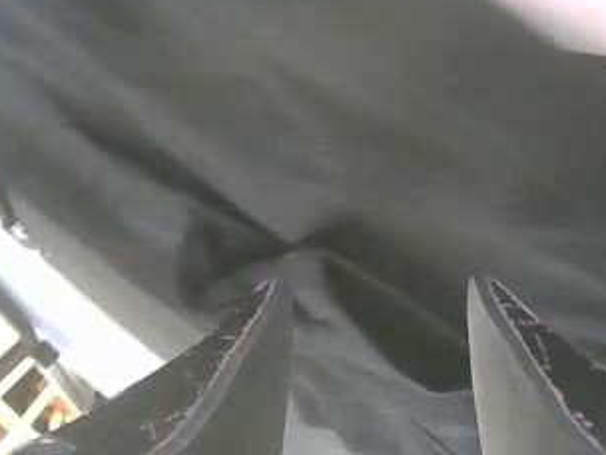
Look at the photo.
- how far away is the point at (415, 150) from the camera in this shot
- Roughly 154 mm.
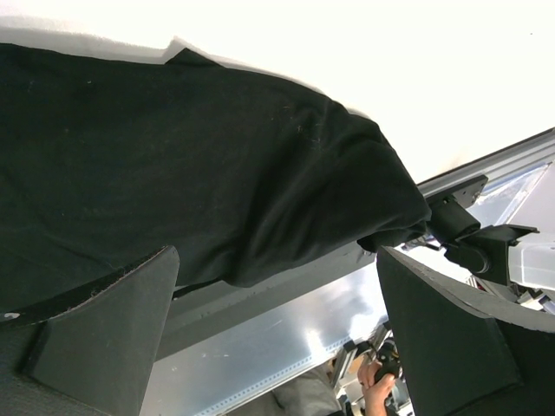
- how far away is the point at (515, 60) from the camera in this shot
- Roughly 376 mm.
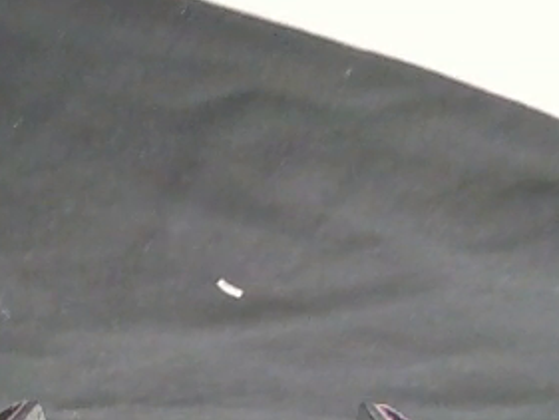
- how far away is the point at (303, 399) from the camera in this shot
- Roughly 251 mm.
